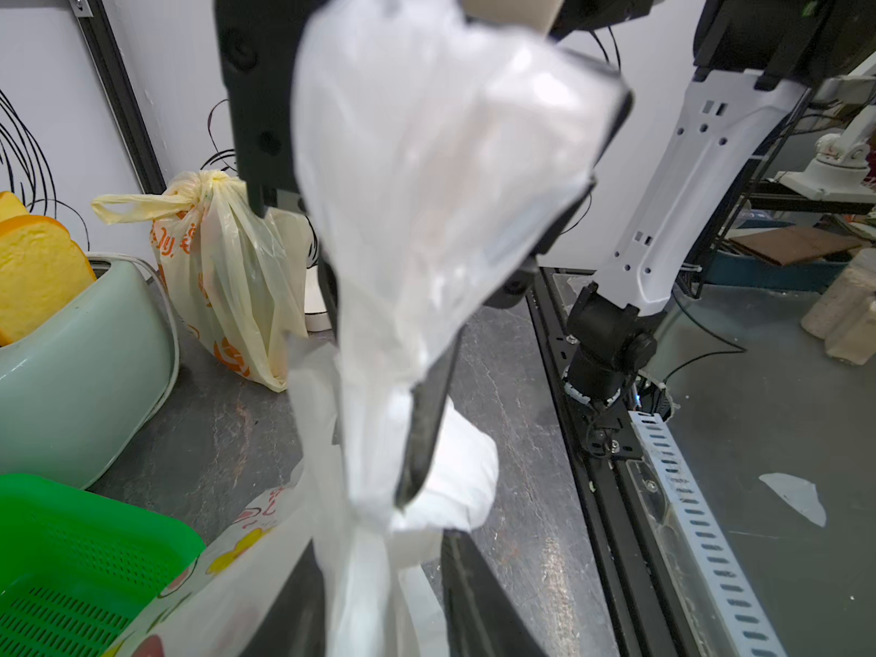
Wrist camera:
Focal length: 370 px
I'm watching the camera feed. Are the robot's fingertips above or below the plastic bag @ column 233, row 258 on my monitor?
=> below
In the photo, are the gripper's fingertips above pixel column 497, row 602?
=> yes
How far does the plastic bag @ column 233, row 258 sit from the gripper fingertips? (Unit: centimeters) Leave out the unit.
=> 38.1
